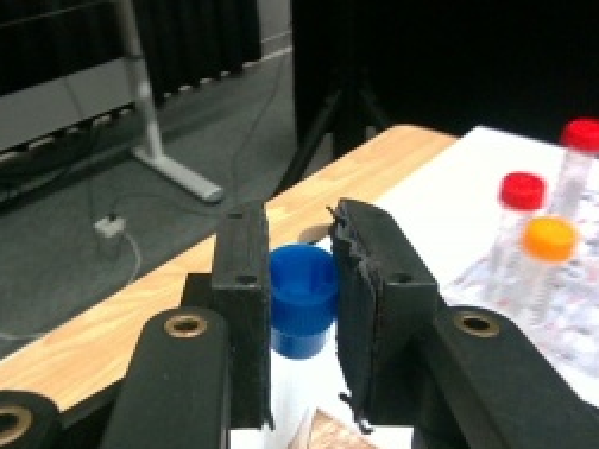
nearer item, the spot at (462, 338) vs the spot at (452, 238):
The spot at (462, 338)
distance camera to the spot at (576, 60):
99.6 cm
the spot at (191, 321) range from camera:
7.0 cm
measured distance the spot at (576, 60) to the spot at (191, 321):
110.8 cm
